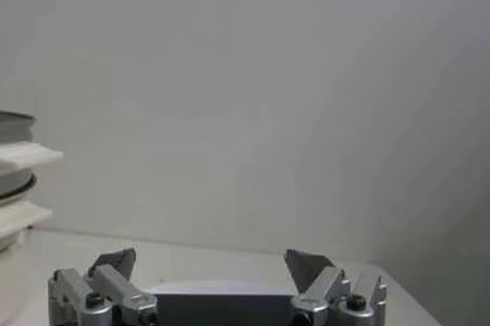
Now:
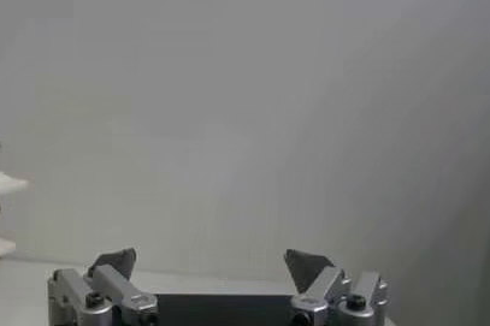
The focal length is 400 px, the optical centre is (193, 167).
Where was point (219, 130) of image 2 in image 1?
[245, 105]
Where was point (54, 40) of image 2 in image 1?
[83, 15]
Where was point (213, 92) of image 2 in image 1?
[239, 66]
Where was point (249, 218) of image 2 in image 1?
[274, 192]
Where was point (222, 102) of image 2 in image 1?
[248, 77]
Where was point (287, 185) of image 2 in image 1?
[312, 160]
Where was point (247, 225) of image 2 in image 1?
[271, 199]
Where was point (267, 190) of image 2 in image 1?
[292, 165]
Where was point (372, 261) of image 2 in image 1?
[396, 237]
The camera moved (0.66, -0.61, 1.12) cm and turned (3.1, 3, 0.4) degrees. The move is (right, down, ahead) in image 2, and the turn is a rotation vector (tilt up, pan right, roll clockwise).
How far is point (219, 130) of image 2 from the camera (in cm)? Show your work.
In image 1: (245, 105)
Lens distortion: small
With the camera's turn undone = (245, 105) rotated by (-3.1, -3, -0.4) degrees = (223, 127)
Parallax in x = 223 - 219 = 4 px, too small to triangulate
Depth by eye ≈ 65.3 cm
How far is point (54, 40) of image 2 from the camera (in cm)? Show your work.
In image 1: (83, 15)
Lens distortion: small
With the camera's turn undone = (83, 15) rotated by (-3.1, -3, -0.4) degrees = (61, 38)
Parallax in x = 61 - 54 = 7 px, too small to triangulate
Depth by eye ≈ 64.7 cm
